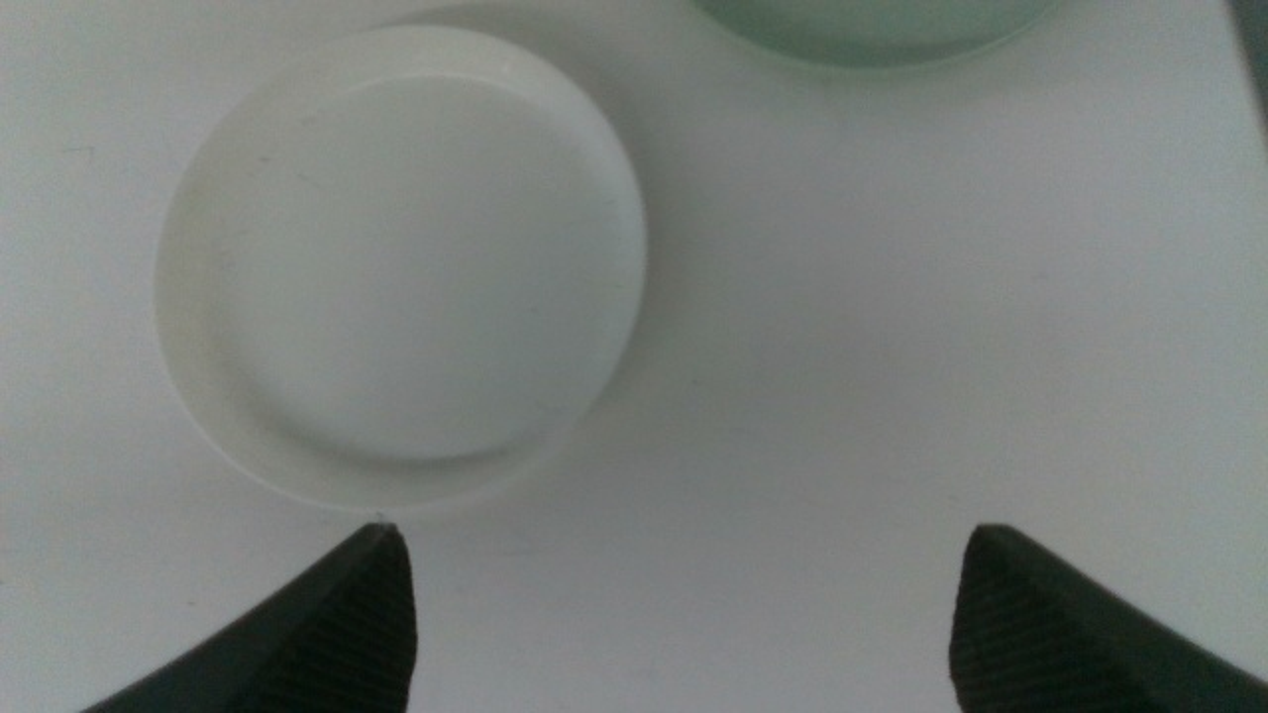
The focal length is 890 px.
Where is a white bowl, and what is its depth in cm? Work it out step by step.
Pixel: (407, 260)
Endpoints: (250, 475), (553, 66)
Apparent span = sqrt((553 - 250)**2 + (475 - 66)**2) = 509 px
Actual span ~ 19.5 cm
Depth = focal length * actual span / apparent span = 890 * 19.5 / 509 = 34.1 cm
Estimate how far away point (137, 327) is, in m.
0.349
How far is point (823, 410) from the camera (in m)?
0.315
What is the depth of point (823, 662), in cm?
29.5
